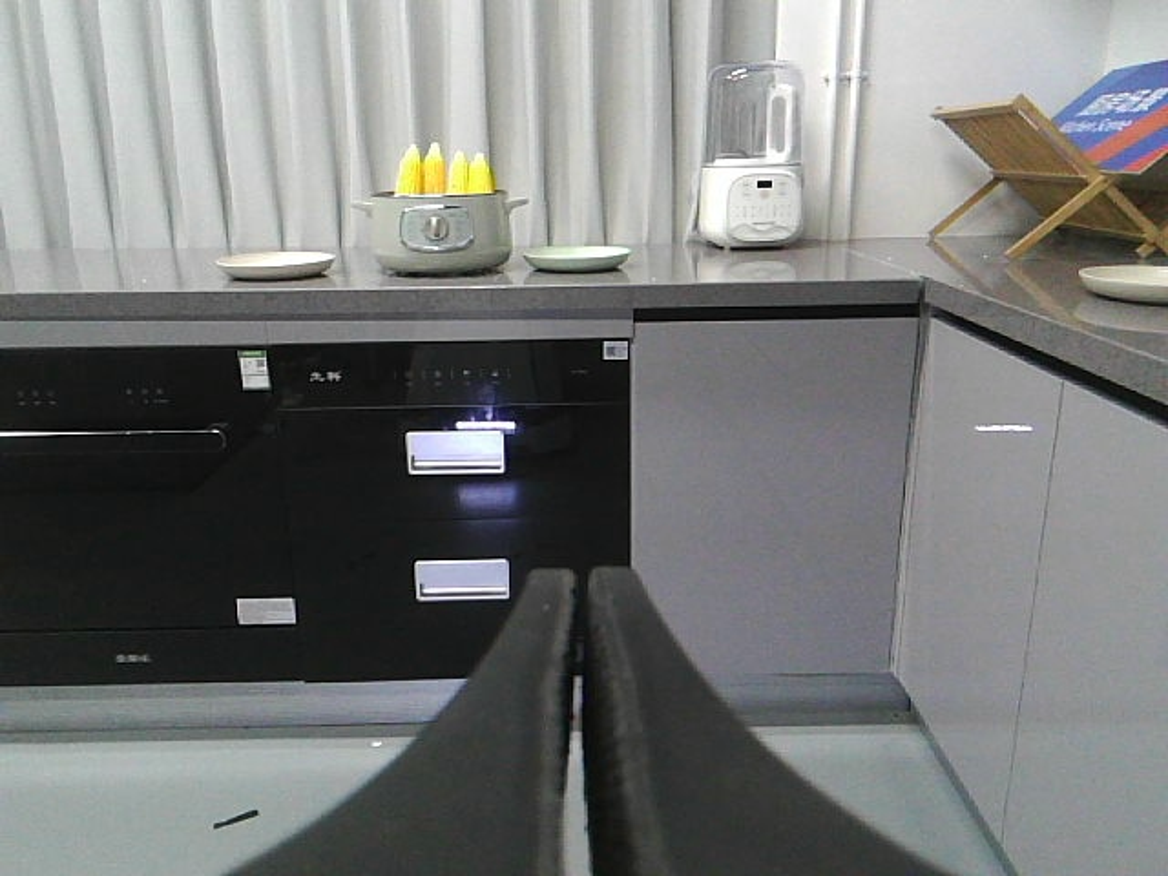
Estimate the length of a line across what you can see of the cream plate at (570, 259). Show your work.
Physical size ≈ 17.2 cm
Edge pixels: (526, 259), (625, 259)
Apparent size = 625 - 526 = 99 px
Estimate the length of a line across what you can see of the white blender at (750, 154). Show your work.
Physical size ≈ 20.9 cm
Edge pixels: (705, 154), (800, 154)
Apparent size = 800 - 705 = 95 px
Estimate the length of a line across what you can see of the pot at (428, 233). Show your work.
Physical size ≈ 23.4 cm
Edge pixels: (371, 234), (510, 232)
Apparent size = √((510 - 371)² + (234 - 232)²) = 139 px
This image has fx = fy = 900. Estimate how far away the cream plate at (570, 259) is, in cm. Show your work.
Depth = focal length × physical size / apparent size = 900 × 17.2 / 99 = 156.4 cm
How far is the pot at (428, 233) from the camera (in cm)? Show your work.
Depth = focal length × physical size / apparent size = 900 × 23.4 / 139 = 151.5 cm
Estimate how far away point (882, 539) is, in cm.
156.1
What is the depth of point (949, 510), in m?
1.361
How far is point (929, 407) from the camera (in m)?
1.434
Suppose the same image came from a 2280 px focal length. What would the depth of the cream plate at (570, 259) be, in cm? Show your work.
Depth = focal length × physical size / apparent size = 2280 × 17.2 / 99 = 396.1 cm
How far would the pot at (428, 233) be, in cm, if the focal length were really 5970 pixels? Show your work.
Depth = focal length × physical size / apparent size = 5970 × 23.4 / 139 = 1005.0 cm
